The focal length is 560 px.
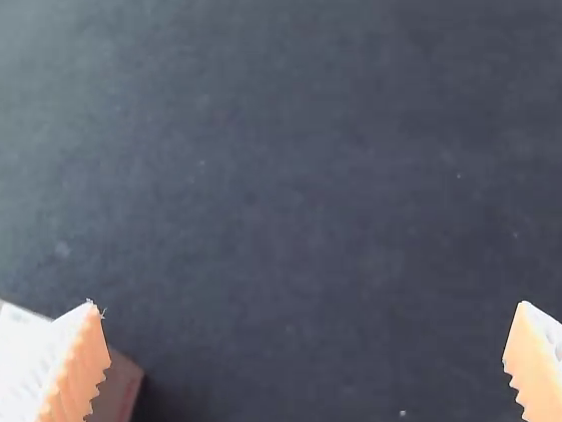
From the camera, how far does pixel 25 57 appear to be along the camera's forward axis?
0.60 m

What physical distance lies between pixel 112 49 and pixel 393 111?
12.70 inches

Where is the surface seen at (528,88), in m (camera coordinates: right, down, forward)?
(0.244, -0.125, 0.487)

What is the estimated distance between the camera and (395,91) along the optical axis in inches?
19.54

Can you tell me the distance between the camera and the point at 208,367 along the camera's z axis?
0.38 meters

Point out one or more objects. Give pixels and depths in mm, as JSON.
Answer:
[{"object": "box", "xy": [112, 403], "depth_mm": 345}]

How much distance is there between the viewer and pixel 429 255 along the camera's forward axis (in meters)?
0.41

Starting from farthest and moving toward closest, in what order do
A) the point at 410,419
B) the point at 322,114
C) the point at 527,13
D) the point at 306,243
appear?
1. the point at 527,13
2. the point at 322,114
3. the point at 306,243
4. the point at 410,419

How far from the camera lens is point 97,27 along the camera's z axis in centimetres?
60.7

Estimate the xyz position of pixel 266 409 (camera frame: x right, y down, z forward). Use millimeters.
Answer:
(-10, 136, 360)

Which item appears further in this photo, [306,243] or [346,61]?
[346,61]

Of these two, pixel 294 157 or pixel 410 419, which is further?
pixel 294 157

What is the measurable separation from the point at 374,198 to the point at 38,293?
293 millimetres

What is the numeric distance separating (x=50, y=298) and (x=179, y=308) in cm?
11.9

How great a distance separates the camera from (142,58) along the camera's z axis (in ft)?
1.84

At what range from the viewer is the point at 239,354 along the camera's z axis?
0.38 m

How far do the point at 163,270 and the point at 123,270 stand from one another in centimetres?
3.5

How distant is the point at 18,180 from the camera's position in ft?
1.61
